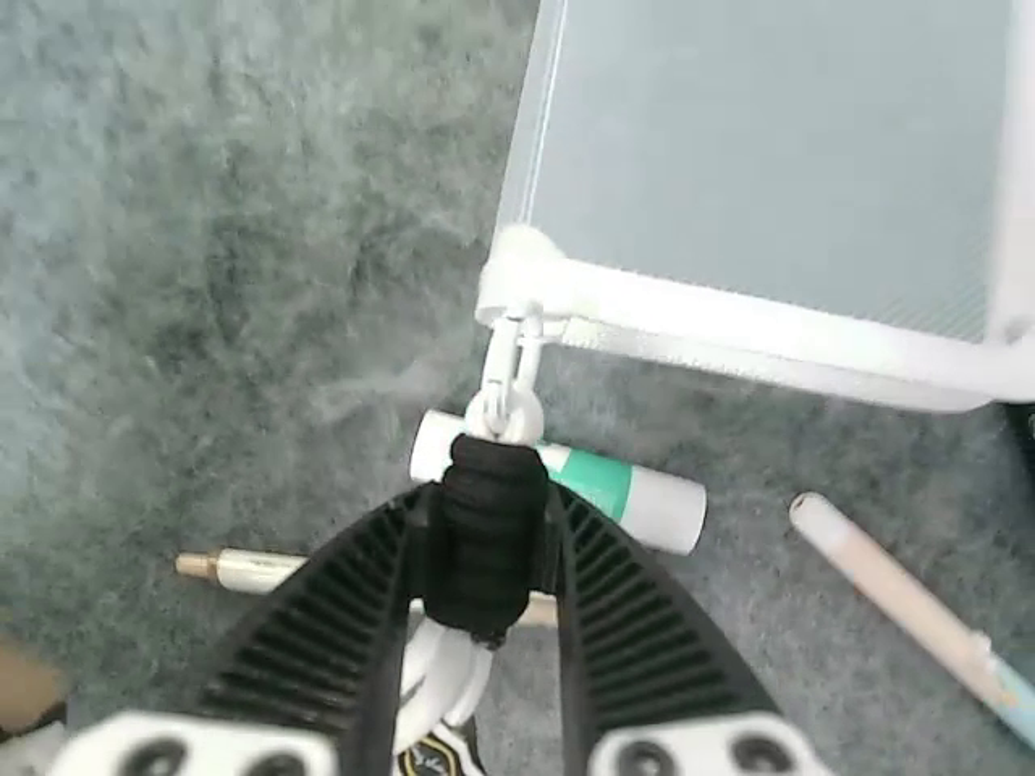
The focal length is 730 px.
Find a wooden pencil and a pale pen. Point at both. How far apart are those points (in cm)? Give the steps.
Wooden pencil: at (241, 569), depth ≈ 21.4 cm
Pale pen: at (904, 603), depth ≈ 20.8 cm
Offset across the image ≈ 19.1 cm
Depth offset = 21.4 - 20.8 = 0.6 cm
Straight-line distance = √(offset across the image² + depth offset²) = √(19.1² + 0.6²) = 19.1 cm
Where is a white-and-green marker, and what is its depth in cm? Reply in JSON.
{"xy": [600, 484], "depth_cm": 20.0}
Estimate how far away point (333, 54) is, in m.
0.211
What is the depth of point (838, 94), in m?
0.206
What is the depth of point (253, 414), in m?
0.217
